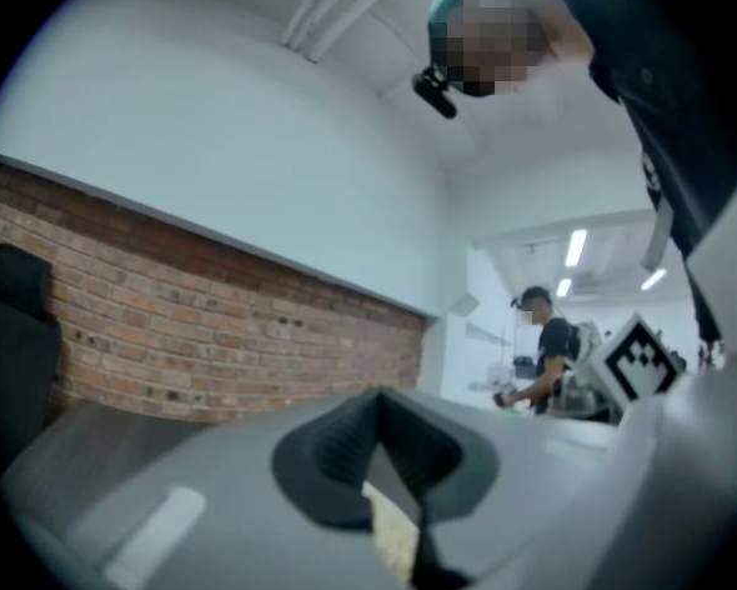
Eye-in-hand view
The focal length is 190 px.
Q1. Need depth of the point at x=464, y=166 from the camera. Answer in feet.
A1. ~5.4ft

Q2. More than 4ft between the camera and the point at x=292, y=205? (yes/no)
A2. No

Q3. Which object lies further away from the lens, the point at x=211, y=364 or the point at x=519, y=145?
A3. The point at x=519, y=145

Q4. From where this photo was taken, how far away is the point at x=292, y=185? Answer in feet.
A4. ~2.2ft

